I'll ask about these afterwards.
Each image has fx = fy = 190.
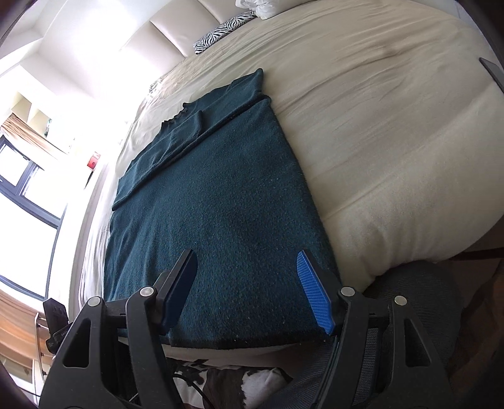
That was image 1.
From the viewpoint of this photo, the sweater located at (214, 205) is 0.242m away.
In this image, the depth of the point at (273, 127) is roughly 0.248m.
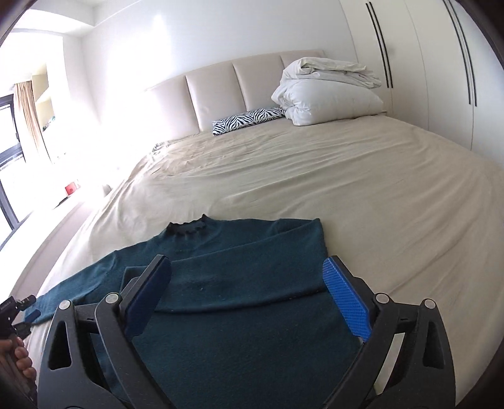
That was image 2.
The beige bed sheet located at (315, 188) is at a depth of 0.447m.
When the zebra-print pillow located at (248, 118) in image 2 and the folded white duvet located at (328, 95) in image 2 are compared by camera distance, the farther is the zebra-print pillow.
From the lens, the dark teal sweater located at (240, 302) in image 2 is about 0.244m away.
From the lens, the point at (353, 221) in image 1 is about 0.142m away.
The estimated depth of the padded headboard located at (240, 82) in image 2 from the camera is 1.497m.
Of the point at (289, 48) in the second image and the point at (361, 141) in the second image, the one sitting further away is the point at (289, 48) in the second image.
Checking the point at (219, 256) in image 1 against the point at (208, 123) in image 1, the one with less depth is the point at (219, 256) in image 1.
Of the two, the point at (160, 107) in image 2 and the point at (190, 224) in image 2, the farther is the point at (160, 107) in image 2.
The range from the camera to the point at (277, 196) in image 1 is 0.197m.
